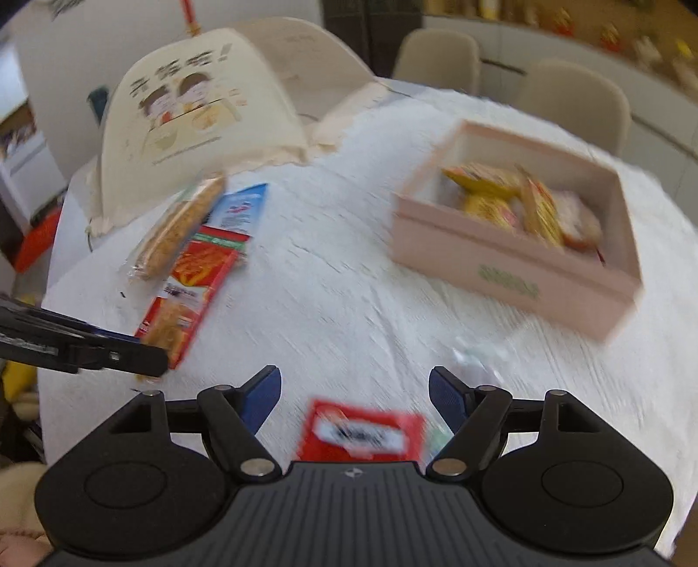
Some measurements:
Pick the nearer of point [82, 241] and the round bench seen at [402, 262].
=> I'd need a view that shows the round bench, and this one doesn't.
Give a pixel on a cream food-cover tent, and its distance along the optical axis in cm.
=> [196, 117], 39 centimeters
Point to a pink box.
=> [515, 266]
Of point [599, 297] and the red snack box seen at [188, 284], is the latter farther from the camera?
=> Yes
